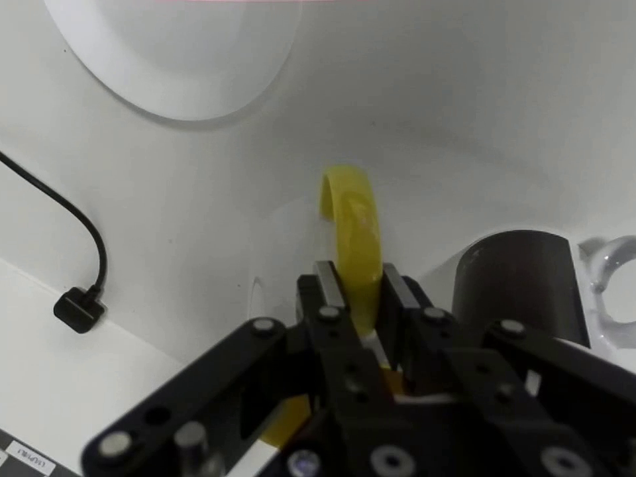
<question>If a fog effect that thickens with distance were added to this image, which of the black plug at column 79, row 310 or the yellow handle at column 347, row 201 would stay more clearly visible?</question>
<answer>The yellow handle.</answer>
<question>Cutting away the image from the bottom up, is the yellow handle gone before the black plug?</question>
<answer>No.</answer>
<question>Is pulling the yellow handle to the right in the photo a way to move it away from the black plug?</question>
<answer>Yes.</answer>
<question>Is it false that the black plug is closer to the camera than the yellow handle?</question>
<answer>Yes.</answer>
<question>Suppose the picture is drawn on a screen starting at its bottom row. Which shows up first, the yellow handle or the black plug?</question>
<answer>The black plug.</answer>
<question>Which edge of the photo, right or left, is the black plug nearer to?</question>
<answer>Left.</answer>
